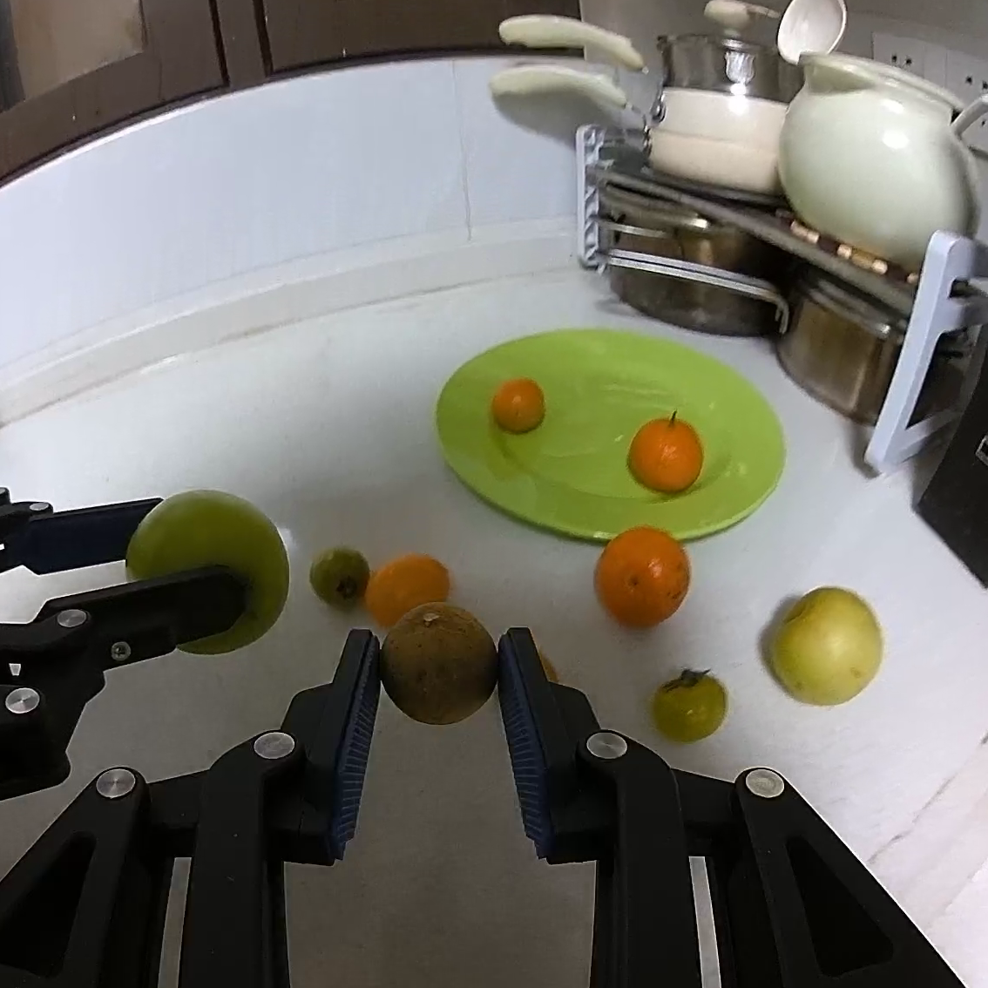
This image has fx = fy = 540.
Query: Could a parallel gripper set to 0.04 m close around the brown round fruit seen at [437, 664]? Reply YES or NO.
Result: YES.
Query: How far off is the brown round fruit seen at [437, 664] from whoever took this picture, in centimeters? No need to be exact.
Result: The brown round fruit seen at [437, 664] appears at a camera distance of 11 cm.
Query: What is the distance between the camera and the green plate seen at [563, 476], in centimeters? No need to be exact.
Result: From the viewpoint of this photo, the green plate seen at [563, 476] is 30 cm away.
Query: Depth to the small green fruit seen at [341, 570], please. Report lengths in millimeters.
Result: Along the camera's viewing axis, the small green fruit seen at [341, 570] is 241 mm out.
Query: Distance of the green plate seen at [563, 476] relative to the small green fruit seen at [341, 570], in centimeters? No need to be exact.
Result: The segment joining the small green fruit seen at [341, 570] and the green plate seen at [563, 476] has a length of 14 cm.
